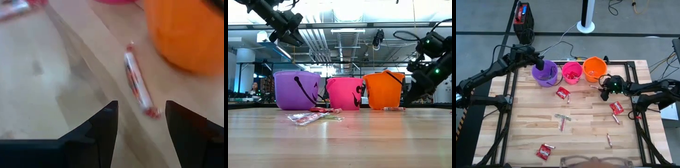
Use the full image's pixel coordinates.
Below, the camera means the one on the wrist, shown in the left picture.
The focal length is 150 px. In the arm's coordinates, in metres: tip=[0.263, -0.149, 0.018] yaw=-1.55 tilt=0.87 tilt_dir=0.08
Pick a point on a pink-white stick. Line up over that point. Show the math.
Pink-white stick: pixel (139, 86)
Spot straight below the gripper: (145, 121)
Gap right in the picture ≈ -0.005 m
Gap up in the picture ≈ 0.032 m
Picture right, in the arm's axes = (cos(yaw), sin(yaw)) = (cos(-1.55), sin(-1.55)) = (0.021, -1.000)
Picture up, in the arm's axes = (-sin(yaw), cos(yaw)) = (1.000, 0.021)
Move = gap right × picture right + gap up × picture up = -0.005 × (0.021, -1.000) + 0.032 × (1.000, 0.021) = (0.032, 0.006) m
New position = tip + move = (0.263, -0.149) + (0.032, 0.006) = (0.295, -0.143) m
Length of the move = √(0.032² + 0.006²) = 0.033 m
Already lined up (within 0.02 m)? 0.033 ≥ 0.02, so no
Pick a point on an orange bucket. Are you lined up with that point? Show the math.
Orange bucket: pixel (216, 32)
Spot straight below the gripper: (145, 121)
Gap right in the picture ≈ 0.042 m
Gap up in the picture ≈ 0.032 m
Picture right, in the arm's axes = (cos(yaw), sin(yaw)) = (cos(-1.55), sin(-1.55)) = (0.021, -1.000)
Picture up, in the arm's axes = (-sin(yaw), cos(yaw)) = (1.000, 0.021)
Move = gap right × picture right + gap up × picture up = 0.042 × (0.021, -1.000) + 0.032 × (1.000, 0.021) = (0.033, -0.041) m
New position = tip + move = (0.263, -0.149) + (0.033, -0.041) = (0.296, -0.190) m
Length of the move = √(0.033² + (-0.041)²) = 0.053 m
Lined up (within 0.02 m)? 0.053 ≥ 0.02, so no
